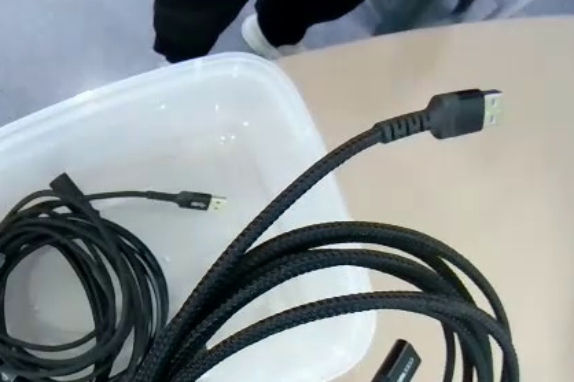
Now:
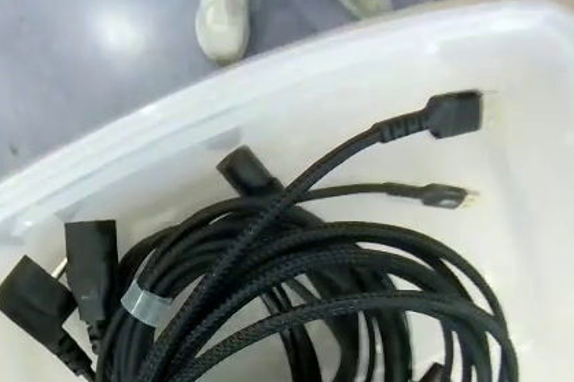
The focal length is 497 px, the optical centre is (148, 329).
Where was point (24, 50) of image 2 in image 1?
[2, 120]
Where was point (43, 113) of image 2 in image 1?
hidden
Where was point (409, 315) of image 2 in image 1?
[187, 289]
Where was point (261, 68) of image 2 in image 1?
[37, 118]
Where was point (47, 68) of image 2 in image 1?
hidden
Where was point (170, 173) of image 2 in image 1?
[24, 190]
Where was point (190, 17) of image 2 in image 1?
hidden
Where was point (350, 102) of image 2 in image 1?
[140, 144]
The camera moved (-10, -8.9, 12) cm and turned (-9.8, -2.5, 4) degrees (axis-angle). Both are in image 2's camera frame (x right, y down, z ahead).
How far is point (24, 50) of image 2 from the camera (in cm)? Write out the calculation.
Match in image 1: (2, 120)
Lens distortion: too large to triangulate
Estimated depth ~ 103.0 cm
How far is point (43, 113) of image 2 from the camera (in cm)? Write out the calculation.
Match in image 1: hidden, so can't triangulate
Estimated depth ~ 106.9 cm
